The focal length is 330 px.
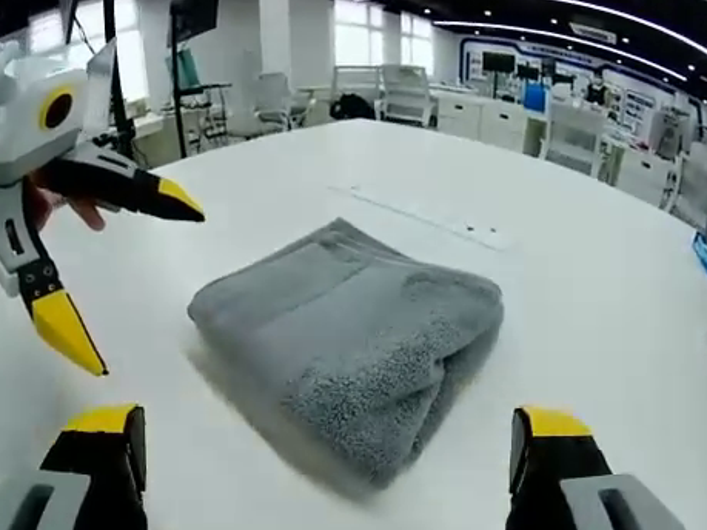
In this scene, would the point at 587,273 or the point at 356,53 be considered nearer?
the point at 587,273

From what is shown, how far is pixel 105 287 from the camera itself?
0.950ft

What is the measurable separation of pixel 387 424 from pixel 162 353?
0.190 m

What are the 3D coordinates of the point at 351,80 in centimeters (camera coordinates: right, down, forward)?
(2.6, -173.1, 271.5)

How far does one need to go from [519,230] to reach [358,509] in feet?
1.310

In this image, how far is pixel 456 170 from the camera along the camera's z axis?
0.628 m

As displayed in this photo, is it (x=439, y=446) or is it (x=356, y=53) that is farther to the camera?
(x=356, y=53)

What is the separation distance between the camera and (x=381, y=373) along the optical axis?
0.523 feet

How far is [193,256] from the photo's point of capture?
0.345 meters

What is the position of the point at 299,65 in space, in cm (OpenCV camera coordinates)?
(-64.7, -266.7, 370.5)

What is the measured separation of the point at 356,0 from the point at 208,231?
20.586 ft

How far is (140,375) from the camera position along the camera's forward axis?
0.203 metres

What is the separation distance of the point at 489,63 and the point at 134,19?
5.441m

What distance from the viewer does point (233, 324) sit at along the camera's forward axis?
19.4 centimetres

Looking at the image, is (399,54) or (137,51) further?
(399,54)

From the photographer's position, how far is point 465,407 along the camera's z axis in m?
0.199

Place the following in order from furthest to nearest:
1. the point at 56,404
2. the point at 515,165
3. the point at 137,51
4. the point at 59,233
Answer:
the point at 137,51, the point at 515,165, the point at 59,233, the point at 56,404

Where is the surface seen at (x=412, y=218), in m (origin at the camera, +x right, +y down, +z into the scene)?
(0.080, -0.063, 0.433)

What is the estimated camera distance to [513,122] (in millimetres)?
2132

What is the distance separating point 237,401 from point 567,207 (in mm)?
605

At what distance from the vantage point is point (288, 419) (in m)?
0.189

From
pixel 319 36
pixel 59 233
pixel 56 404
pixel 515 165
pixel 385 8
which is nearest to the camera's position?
pixel 56 404

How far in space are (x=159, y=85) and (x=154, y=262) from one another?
173.00 inches
